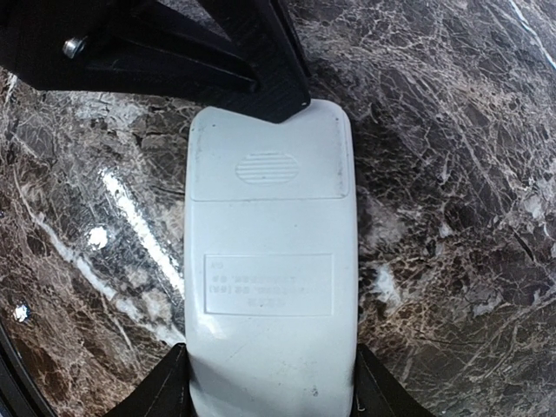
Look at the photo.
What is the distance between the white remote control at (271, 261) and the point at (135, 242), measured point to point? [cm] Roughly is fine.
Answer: 6 cm
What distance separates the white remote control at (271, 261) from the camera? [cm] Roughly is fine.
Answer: 8 cm
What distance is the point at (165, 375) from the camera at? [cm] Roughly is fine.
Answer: 7 cm
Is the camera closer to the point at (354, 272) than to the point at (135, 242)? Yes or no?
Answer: yes
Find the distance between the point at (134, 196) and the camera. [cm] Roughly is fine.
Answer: 11 cm
